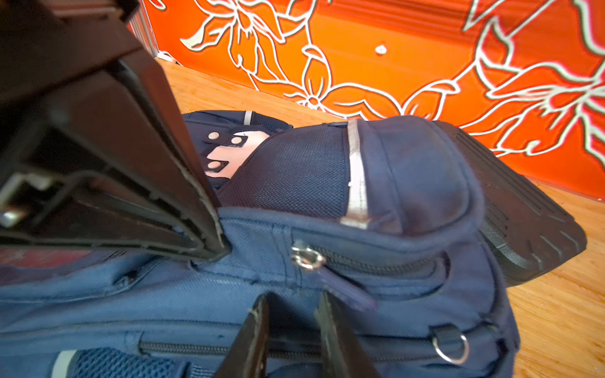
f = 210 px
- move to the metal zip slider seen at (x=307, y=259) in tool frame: Right: 6 millimetres, up: 25 millimetres, forward: 0 millimetres
